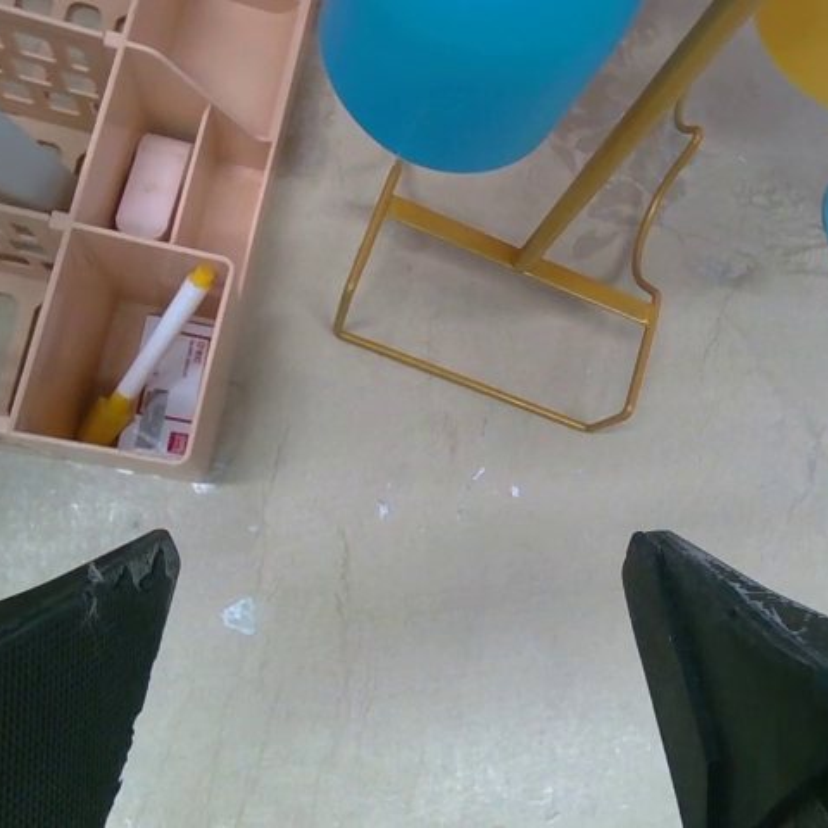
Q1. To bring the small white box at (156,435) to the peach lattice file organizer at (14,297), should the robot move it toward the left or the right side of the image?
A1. left

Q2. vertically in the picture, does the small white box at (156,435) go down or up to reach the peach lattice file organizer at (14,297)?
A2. up

